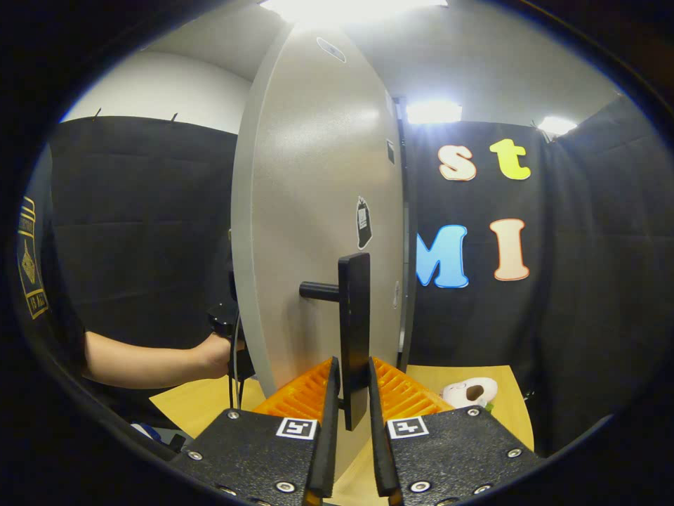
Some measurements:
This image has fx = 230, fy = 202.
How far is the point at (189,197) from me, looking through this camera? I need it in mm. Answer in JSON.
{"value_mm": 1133}
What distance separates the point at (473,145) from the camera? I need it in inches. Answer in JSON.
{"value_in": 35.1}
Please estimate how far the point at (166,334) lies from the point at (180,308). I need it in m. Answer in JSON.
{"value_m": 0.246}
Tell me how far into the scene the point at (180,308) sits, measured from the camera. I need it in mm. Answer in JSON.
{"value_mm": 1032}
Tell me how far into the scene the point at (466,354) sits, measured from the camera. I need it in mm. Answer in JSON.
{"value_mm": 808}
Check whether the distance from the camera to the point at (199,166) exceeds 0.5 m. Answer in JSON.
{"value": true}
